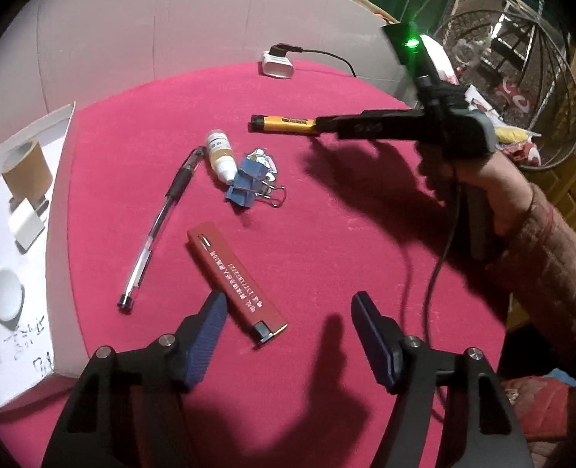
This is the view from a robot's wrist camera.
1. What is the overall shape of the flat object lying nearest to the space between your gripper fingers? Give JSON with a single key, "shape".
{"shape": "long rectangle"}
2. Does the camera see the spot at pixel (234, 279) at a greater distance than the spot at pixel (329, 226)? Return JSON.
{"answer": false}
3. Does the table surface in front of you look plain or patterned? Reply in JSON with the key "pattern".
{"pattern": "plain"}
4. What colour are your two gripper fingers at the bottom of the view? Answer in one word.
Black
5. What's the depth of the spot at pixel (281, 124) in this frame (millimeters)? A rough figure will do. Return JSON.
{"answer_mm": 218}
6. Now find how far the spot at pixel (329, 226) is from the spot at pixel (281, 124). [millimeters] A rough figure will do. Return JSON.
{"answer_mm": 123}
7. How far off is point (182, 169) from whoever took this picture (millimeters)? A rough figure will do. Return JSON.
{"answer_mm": 161}
